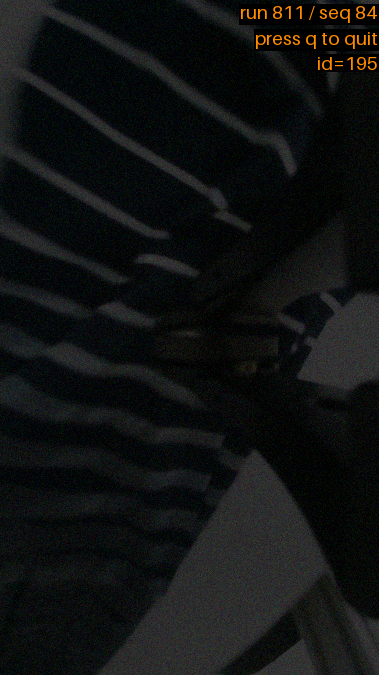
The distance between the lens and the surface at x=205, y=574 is 20.1 centimeters.
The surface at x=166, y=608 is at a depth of 20.6 centimeters.
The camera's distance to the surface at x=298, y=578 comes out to 21.0 centimeters.
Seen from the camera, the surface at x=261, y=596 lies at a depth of 21.2 centimeters.
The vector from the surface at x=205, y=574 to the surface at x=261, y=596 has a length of 5.0 centimeters.
